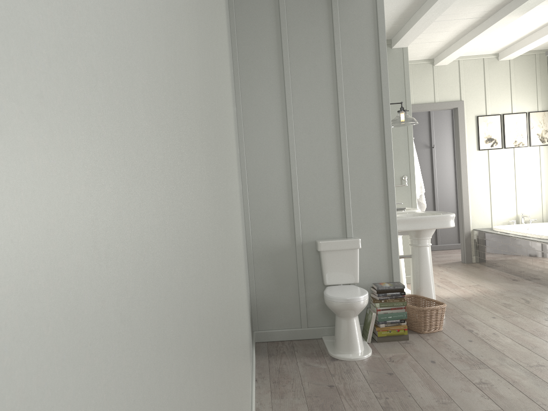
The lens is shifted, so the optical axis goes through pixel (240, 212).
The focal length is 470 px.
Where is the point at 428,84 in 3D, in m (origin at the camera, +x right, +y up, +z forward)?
(2.52, 1.72, 6.35)

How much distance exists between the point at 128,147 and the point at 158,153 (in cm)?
13

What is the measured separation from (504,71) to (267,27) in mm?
4276

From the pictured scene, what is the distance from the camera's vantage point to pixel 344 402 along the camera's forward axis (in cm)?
262

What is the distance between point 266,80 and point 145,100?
3308 mm

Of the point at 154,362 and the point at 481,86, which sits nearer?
the point at 154,362

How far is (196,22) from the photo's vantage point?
1089 millimetres

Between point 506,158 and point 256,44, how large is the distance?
4.42 metres

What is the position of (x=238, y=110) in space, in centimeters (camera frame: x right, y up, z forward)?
(-2, 80, 367)

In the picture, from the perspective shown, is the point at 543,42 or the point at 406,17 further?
the point at 543,42

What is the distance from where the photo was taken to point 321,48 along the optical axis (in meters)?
3.64

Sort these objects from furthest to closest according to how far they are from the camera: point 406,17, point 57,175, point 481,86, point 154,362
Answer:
1. point 481,86
2. point 406,17
3. point 154,362
4. point 57,175

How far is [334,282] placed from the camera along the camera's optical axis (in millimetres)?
3615

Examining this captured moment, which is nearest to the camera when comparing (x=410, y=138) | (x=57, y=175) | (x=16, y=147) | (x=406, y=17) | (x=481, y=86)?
(x=16, y=147)

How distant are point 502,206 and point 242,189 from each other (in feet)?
14.5

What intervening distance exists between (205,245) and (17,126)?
724 mm

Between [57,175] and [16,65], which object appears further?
[57,175]

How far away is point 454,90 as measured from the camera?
6338 millimetres

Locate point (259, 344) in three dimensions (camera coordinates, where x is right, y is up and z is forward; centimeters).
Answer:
(14, -103, 370)

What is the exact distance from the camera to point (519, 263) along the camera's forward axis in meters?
5.33

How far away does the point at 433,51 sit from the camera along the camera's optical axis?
5970mm

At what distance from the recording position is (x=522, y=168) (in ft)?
20.9

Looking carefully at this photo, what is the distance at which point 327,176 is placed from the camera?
368cm
